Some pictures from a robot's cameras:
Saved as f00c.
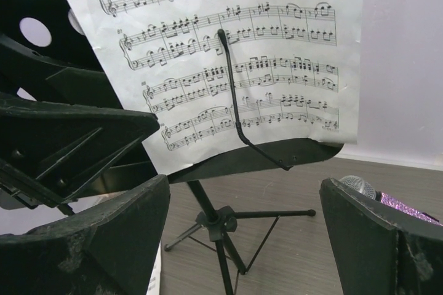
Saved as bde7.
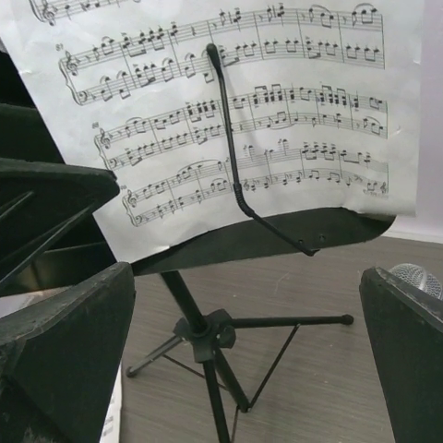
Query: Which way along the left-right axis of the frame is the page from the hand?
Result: Right.
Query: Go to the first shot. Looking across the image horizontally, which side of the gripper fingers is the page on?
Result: Right.
